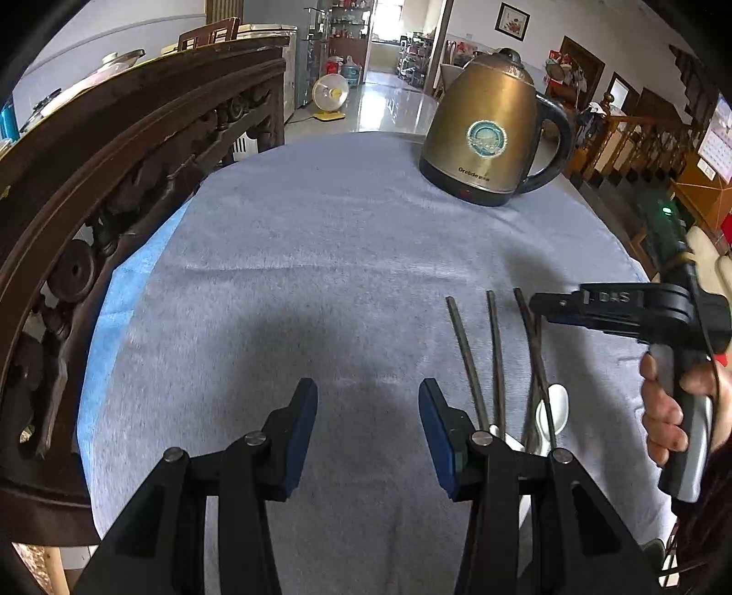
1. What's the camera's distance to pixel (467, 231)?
Pixel (467, 231) is at a depth of 312mm.
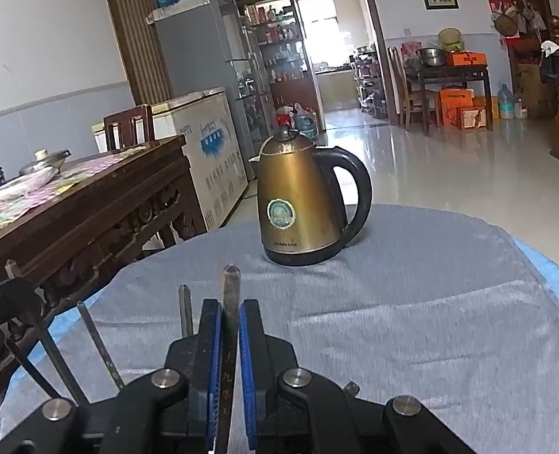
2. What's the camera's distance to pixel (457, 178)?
Pixel (457, 178) is at a depth of 2402mm.
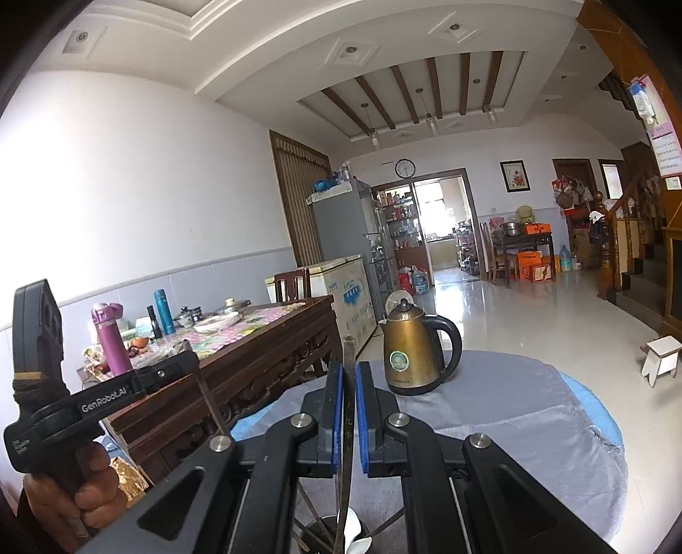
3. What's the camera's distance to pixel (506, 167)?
Pixel (506, 167) is at a depth of 3531mm.
